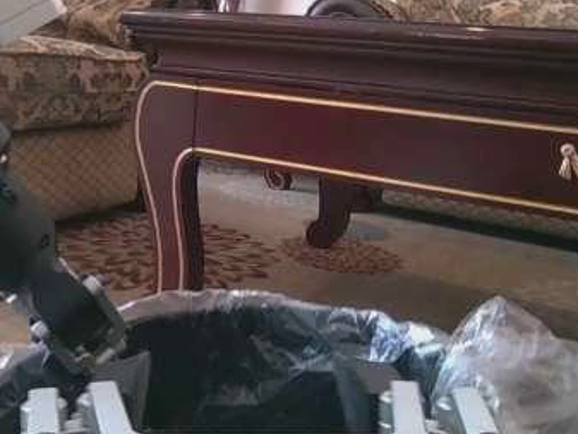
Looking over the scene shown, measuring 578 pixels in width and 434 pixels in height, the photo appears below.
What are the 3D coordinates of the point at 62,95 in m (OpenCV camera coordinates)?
(-0.473, -0.255, 1.363)

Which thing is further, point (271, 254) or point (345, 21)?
point (271, 254)

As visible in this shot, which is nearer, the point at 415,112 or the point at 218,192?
the point at 415,112

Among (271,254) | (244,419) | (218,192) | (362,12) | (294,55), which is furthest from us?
(218,192)

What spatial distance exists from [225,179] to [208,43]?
1505 millimetres

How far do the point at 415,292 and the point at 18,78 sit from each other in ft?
3.019

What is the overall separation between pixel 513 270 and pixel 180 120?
3.391 ft

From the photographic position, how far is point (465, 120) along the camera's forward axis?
0.846 metres

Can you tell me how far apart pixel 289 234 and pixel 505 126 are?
1.026m

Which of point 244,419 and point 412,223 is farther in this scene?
point 412,223

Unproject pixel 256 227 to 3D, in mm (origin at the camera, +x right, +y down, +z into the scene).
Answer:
(-92, 28, 1834)

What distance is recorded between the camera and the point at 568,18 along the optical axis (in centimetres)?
216.8

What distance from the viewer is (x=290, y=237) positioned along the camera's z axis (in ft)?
5.817

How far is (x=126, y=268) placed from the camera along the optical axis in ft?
4.571

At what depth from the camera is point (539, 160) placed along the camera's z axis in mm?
821

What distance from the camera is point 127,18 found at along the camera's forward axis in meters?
0.976

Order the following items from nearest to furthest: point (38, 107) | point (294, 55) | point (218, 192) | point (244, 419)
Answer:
point (244, 419)
point (294, 55)
point (38, 107)
point (218, 192)

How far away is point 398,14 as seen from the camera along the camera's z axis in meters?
2.071

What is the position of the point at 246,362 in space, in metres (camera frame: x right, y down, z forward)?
(-0.024, 0.080, 0.367)

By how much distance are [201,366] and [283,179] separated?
204.0cm

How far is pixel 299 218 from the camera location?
1976mm

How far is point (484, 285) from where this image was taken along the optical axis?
1.554 m

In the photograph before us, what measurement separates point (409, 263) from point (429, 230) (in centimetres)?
37.2
